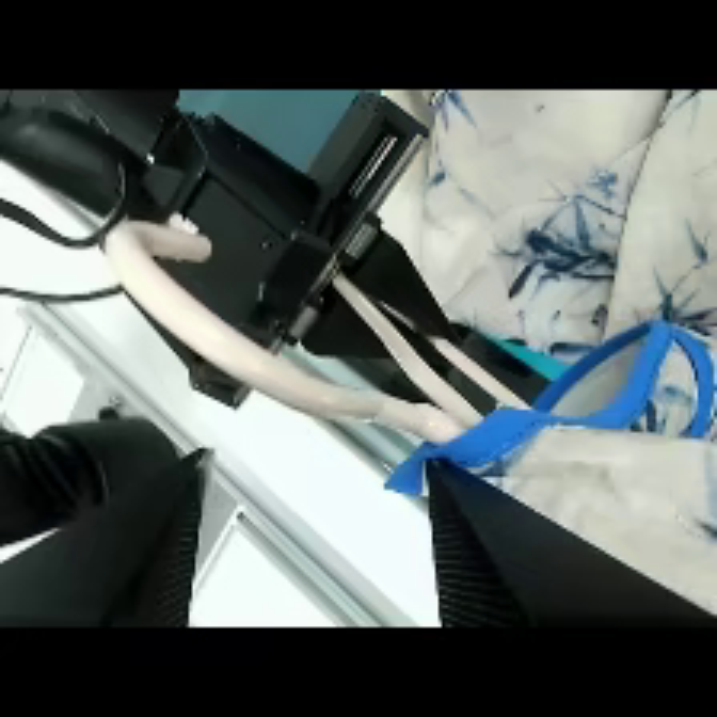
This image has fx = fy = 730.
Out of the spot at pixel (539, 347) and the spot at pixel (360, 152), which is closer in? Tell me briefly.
That's the spot at pixel (360, 152).
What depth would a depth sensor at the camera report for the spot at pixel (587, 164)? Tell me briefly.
I'd estimate 0.362 meters.
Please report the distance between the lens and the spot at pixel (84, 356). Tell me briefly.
It's about 0.631 meters away.
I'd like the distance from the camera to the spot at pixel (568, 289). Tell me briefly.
It's 0.389 meters away.
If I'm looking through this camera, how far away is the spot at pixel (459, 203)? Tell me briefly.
0.406 meters from the camera.
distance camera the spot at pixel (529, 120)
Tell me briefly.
Its depth is about 0.377 meters.
